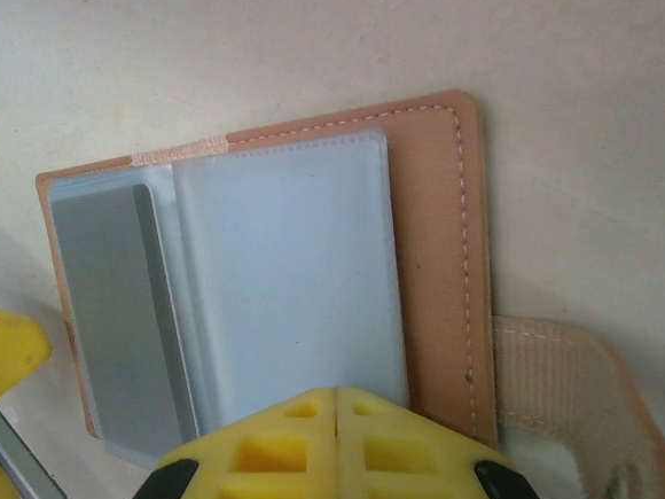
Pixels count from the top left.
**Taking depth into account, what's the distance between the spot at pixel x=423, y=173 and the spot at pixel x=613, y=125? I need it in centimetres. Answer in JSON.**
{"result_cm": 3.1}

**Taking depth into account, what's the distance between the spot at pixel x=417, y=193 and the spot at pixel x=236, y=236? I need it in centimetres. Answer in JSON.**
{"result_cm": 4.5}

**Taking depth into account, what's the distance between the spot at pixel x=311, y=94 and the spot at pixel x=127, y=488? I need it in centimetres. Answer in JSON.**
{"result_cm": 17.2}

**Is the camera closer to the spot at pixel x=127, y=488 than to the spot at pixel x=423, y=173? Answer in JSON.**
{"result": false}

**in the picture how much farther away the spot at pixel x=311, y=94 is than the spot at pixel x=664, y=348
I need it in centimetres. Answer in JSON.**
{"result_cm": 2.8}

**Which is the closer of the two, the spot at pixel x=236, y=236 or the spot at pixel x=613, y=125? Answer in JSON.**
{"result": "spot at pixel x=613, y=125"}

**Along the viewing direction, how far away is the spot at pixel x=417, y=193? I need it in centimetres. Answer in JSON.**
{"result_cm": 8.4}

